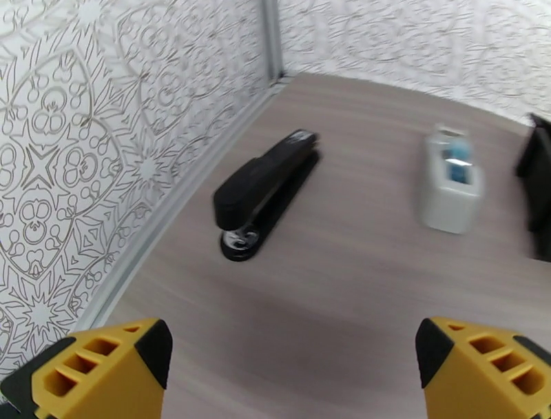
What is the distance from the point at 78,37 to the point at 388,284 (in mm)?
361

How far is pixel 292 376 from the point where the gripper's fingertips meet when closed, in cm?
10.3

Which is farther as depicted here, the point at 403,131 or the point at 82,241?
the point at 403,131

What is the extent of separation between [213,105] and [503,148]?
0.44 m

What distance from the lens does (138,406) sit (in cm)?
6.2

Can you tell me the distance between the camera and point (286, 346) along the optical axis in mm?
185

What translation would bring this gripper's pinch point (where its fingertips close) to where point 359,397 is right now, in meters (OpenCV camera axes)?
(0.048, 0.079, 0.064)

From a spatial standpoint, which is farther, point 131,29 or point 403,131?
point 403,131

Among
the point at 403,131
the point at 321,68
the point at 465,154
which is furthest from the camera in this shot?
the point at 321,68

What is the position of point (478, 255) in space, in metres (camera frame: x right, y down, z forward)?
(0.180, 0.046, 0.219)

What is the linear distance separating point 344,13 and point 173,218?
41.6cm

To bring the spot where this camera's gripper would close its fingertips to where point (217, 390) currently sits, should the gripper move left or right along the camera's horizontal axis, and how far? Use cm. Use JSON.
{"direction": "left", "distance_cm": 4.8}

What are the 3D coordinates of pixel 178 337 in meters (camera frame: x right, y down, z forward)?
(-0.080, 0.100, 0.190)

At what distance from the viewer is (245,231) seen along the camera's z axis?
0.24 meters

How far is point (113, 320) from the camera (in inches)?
7.73

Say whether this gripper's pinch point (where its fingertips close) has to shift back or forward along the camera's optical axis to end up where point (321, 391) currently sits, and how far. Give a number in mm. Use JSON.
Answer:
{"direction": "forward", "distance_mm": 70}

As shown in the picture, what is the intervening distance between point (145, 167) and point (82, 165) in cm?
9.2

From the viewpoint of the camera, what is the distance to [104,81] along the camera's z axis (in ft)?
0.77

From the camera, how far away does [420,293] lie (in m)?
0.20

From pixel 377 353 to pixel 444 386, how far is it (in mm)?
119

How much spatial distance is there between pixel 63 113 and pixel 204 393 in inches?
10.64

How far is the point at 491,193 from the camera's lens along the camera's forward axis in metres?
0.27

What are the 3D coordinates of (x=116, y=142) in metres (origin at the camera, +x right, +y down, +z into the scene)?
(-0.189, -0.070, 0.277)

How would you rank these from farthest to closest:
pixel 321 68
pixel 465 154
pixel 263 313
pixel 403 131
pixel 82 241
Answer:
pixel 321 68 > pixel 403 131 > pixel 82 241 > pixel 465 154 > pixel 263 313

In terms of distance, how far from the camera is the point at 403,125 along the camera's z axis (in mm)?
360

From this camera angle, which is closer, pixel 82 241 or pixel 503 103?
pixel 82 241

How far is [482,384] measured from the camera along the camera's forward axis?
1.88 inches
